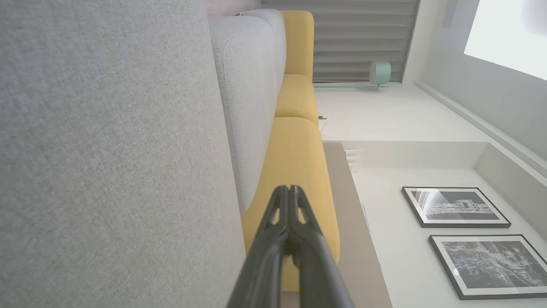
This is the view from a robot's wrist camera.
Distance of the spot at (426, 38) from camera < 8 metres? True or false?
True
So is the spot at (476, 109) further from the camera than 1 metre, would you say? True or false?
True
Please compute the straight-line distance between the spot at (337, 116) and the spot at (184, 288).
2.47 metres
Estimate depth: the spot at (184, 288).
0.26 metres
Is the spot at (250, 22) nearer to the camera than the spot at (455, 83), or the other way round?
The spot at (250, 22)
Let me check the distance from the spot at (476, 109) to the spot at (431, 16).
1.58 metres
